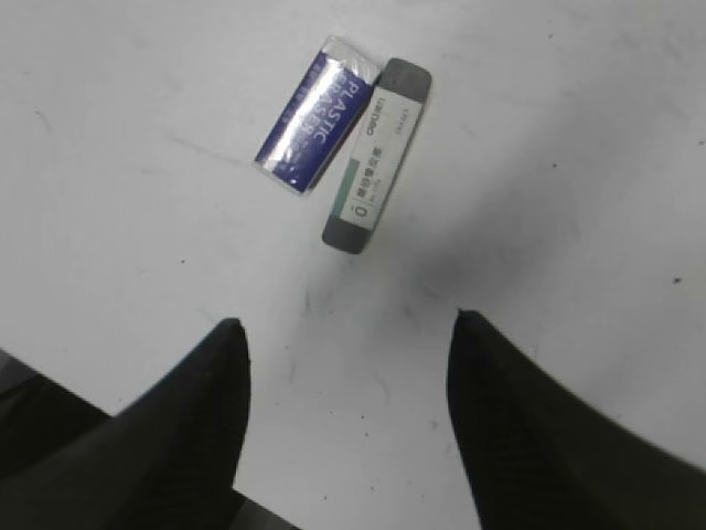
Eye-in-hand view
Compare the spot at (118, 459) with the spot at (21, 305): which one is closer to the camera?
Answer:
Going with the spot at (118, 459).
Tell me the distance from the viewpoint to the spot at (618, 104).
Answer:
Depth: 7 inches.
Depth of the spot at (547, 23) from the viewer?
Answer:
It's roughly 6 inches from the lens.
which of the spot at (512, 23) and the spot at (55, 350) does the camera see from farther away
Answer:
The spot at (55, 350) is the more distant one.
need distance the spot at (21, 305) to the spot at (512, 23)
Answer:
Looks like 8 inches.
